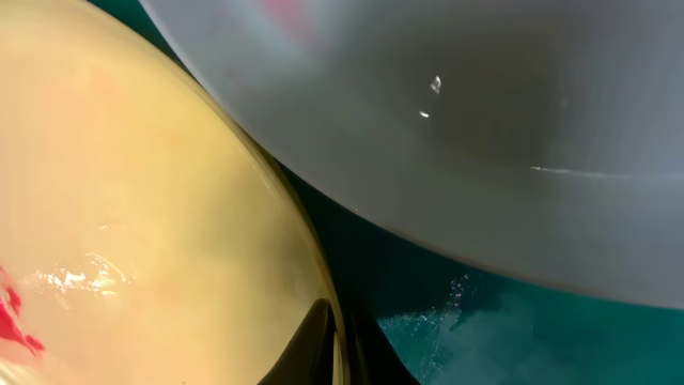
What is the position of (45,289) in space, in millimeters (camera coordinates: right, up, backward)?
(-103, -35, -121)

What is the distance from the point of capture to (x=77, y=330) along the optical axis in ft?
0.402

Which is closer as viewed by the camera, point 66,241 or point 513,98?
point 513,98

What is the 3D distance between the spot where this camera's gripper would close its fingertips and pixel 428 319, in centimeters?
2.5

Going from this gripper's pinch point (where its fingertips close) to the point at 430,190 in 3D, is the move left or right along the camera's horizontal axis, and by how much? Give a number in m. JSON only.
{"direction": "right", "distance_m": 0.022}

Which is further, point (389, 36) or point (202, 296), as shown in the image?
point (202, 296)

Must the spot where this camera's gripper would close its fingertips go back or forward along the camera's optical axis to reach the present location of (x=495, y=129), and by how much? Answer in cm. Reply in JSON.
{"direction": "back", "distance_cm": 1.9}

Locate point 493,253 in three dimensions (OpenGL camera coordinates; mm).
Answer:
(35, -14, -78)

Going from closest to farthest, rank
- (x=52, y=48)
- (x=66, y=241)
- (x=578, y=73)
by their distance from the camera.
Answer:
1. (x=578, y=73)
2. (x=52, y=48)
3. (x=66, y=241)

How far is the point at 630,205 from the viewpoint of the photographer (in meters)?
0.071

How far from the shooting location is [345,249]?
9.3 centimetres

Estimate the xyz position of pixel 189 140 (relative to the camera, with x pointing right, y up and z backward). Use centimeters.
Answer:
(-3.9, 1.3, -9.1)

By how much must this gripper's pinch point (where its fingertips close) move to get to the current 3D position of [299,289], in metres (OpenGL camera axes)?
(-0.011, 0.007, -0.002)

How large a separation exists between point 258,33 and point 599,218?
8.4 centimetres

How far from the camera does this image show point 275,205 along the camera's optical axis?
91 millimetres

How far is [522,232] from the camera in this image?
0.254 ft

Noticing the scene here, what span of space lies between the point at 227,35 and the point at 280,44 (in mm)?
12

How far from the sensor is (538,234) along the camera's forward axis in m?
0.077

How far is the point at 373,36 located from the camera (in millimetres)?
73

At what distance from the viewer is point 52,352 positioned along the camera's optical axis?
12.9cm

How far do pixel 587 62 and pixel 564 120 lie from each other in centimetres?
1.1

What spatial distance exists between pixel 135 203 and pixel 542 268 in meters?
0.109

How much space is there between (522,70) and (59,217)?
13.7cm

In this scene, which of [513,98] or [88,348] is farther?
[88,348]

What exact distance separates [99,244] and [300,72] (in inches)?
3.38

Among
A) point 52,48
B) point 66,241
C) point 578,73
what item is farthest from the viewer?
point 66,241

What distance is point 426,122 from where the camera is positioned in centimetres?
7.8
